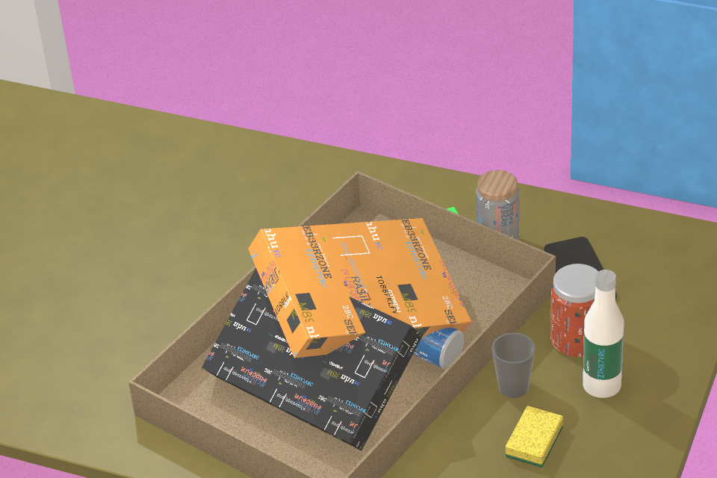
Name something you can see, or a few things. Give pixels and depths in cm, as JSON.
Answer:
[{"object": "bottle", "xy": [603, 340], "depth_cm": 313.8}, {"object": "box", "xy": [316, 382], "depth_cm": 316.8}]

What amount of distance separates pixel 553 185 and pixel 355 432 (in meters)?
1.868

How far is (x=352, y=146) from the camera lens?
198.06 inches

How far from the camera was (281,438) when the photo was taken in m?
3.190

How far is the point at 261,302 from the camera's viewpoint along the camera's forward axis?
3249mm

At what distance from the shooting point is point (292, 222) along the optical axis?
11.707 ft

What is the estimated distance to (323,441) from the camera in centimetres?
318.1

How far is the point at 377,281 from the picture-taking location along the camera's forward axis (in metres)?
3.242

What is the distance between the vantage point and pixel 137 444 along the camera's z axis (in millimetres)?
3202

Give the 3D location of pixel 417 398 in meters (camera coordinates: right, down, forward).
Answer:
(0.093, 0.250, 3.238)

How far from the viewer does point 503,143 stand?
16.438 feet

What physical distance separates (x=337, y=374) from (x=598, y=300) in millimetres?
412

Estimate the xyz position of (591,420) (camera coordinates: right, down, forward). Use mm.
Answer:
(360, 280, 3187)

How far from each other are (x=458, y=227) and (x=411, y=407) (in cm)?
44.1

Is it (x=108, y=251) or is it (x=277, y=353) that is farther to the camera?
(x=108, y=251)

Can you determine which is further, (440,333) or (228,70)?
(228,70)

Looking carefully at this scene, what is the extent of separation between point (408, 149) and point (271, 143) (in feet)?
4.290

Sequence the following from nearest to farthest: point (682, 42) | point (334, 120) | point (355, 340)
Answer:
1. point (355, 340)
2. point (682, 42)
3. point (334, 120)
